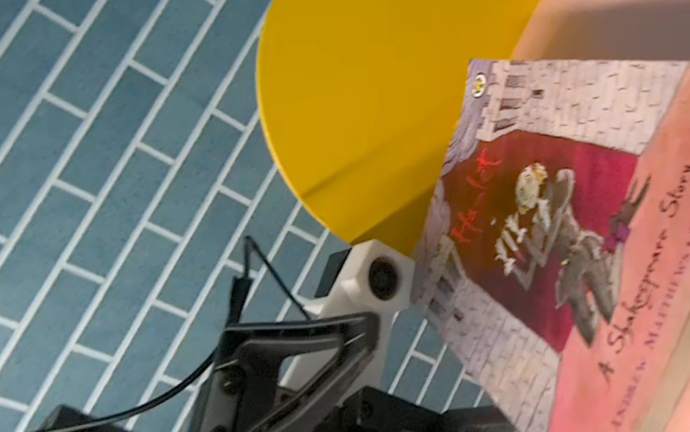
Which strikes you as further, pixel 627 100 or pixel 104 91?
pixel 104 91

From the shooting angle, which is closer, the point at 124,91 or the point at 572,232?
the point at 572,232

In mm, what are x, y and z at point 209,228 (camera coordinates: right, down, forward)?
(-131, 11, 681)

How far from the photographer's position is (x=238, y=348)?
0.259 meters

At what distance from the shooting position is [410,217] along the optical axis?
13.99 inches

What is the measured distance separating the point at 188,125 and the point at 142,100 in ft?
0.148

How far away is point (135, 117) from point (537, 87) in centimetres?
48.4

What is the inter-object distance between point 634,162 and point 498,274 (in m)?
0.080

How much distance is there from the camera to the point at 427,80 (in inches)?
13.60

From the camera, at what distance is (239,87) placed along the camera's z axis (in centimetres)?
67.3

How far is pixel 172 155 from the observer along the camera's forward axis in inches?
26.22

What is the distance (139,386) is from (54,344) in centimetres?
8.4

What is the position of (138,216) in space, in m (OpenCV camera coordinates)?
(-0.193, -0.001, 0.666)

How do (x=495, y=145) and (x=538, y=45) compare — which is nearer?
(x=495, y=145)

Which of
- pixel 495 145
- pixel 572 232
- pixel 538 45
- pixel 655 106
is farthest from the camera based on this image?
pixel 538 45

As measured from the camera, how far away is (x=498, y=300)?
0.239 meters

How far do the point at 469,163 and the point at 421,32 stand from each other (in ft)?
0.278

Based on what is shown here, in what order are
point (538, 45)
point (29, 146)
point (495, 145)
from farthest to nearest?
point (29, 146), point (538, 45), point (495, 145)

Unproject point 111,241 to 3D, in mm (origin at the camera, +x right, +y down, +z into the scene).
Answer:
(-215, 21, 662)

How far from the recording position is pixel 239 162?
68.1 centimetres

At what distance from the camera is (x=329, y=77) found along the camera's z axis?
334 mm

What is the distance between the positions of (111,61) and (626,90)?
0.555 m

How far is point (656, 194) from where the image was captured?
17.3 cm
